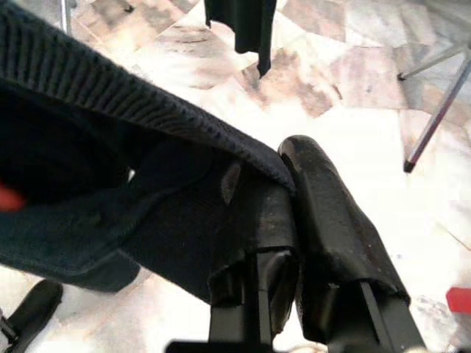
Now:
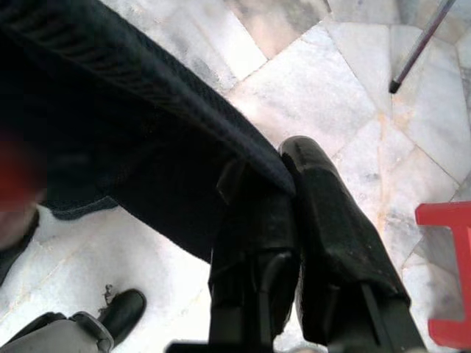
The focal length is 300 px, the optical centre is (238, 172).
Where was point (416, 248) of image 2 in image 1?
[453, 339]
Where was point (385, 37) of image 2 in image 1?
[396, 121]
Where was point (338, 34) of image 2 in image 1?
[350, 118]
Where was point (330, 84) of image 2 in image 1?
[346, 164]
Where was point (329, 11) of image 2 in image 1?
[340, 98]
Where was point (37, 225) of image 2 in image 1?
[60, 301]
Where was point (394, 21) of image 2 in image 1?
[402, 106]
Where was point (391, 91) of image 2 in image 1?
[406, 171]
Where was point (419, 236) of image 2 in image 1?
[455, 325]
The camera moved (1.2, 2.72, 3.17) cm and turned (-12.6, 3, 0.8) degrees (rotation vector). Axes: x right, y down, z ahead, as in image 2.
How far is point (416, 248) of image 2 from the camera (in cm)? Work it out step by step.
In image 1: (453, 339)
Lens distortion: small
Without the rotation = (453, 339) rotated by (12.6, -3, -0.8) degrees = (415, 255)
Disparity in y = 255 − 248 = 7 px, too small to triangulate
Estimated depth ≈ 78.6 cm
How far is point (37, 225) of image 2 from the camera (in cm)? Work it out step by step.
In image 1: (60, 301)
Lens distortion: small
Without the rotation = (60, 301) rotated by (12.6, -3, -0.8) degrees = (52, 234)
Disparity in x = 52 − 37 = 15 px
Pixels from centre = 52 − 238 = -186 px
Depth = (focal length × move right − pixels from centre × move ahead) / disparity = (300 × 1.2 − (-186) × 3.17) / 15 = (360 − (-589.62)) / 15 = 949.62 / 15 = 63.3 cm
